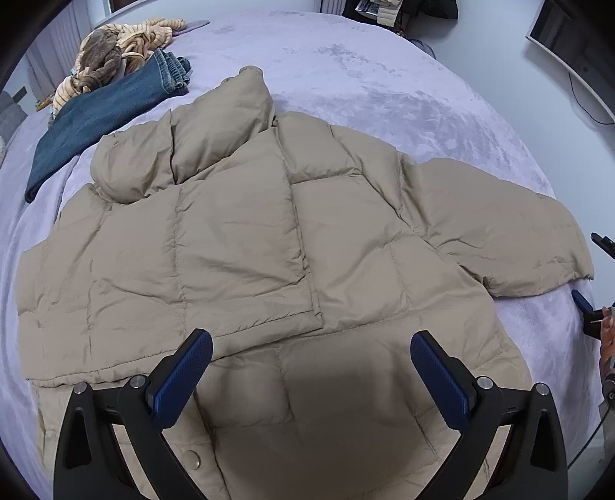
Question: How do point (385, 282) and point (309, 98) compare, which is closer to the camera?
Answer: Point (385, 282).

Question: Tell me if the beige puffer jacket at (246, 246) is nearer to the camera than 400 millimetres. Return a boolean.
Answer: True

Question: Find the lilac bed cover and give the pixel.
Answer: (364, 77)

